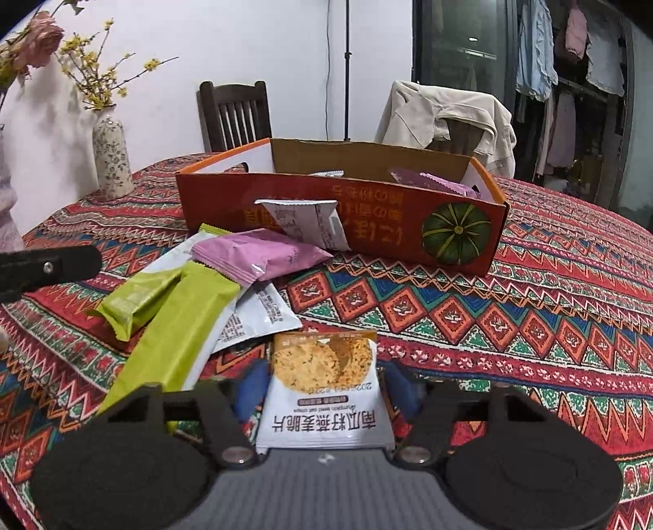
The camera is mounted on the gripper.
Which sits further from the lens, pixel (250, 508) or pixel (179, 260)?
pixel (179, 260)

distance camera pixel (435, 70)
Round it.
~59 inches

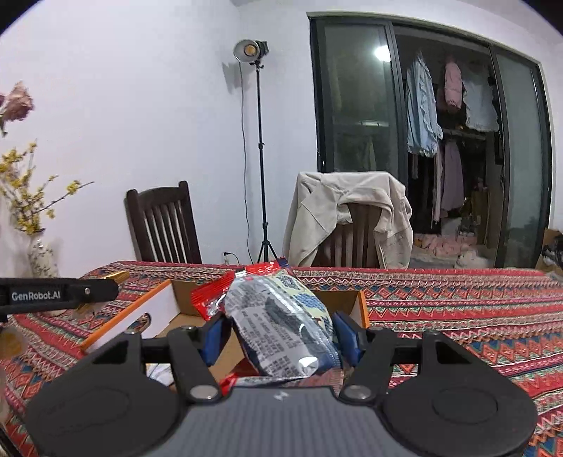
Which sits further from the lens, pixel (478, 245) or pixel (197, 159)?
pixel (478, 245)

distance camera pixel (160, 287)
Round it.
~16 inches

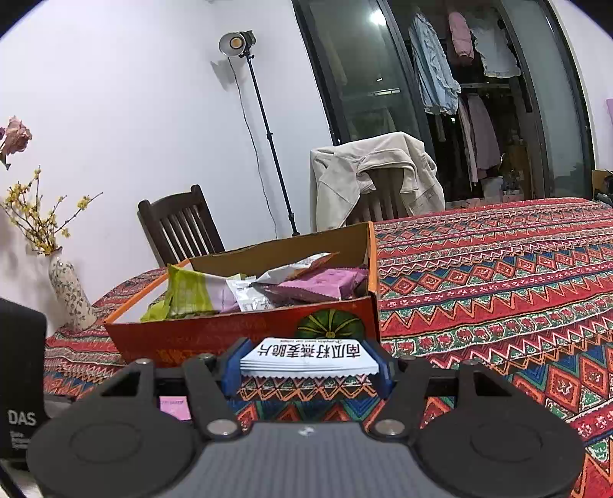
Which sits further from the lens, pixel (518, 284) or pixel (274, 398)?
pixel (518, 284)

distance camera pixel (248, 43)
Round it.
~54 inches

